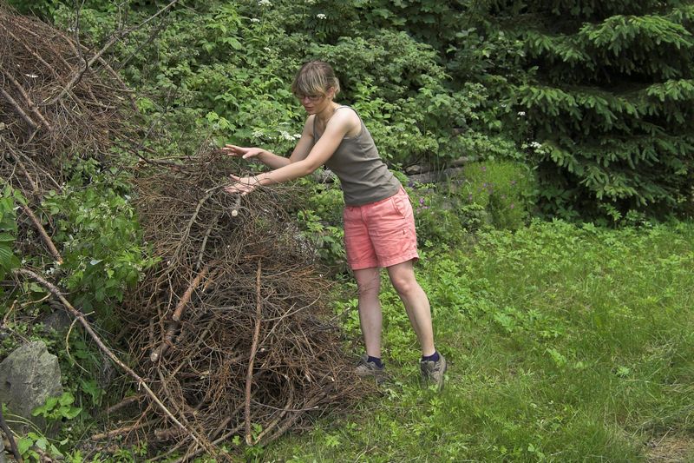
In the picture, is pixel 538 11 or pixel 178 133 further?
pixel 538 11

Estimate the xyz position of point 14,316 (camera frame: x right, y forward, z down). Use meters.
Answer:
(-1.59, 3.43, 0.41)

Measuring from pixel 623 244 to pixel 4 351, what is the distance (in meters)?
5.58

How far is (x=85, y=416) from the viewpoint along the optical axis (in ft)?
11.3

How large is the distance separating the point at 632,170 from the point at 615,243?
1225mm

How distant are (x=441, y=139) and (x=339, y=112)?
3742 mm

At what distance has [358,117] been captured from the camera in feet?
13.0

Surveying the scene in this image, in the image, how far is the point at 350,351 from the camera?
445cm

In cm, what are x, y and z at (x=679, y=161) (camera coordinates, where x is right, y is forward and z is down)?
(353, 764, -75)

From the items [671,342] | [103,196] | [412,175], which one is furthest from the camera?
[412,175]

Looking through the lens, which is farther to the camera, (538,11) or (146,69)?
(538,11)

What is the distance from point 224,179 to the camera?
4.04m

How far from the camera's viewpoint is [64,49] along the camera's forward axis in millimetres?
5281

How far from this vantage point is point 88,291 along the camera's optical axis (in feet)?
11.7

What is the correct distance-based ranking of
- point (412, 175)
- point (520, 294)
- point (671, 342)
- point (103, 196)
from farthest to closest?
point (412, 175) > point (520, 294) > point (671, 342) > point (103, 196)

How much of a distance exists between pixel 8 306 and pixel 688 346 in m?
3.88

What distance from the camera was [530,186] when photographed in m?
7.67

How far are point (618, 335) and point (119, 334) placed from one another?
308cm

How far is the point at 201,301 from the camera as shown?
3.67 meters

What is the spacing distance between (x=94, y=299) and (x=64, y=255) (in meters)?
0.27

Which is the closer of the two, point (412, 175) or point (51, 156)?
point (51, 156)

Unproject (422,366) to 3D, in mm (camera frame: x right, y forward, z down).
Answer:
(433, 4156, 776)

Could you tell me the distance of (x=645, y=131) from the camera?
779cm
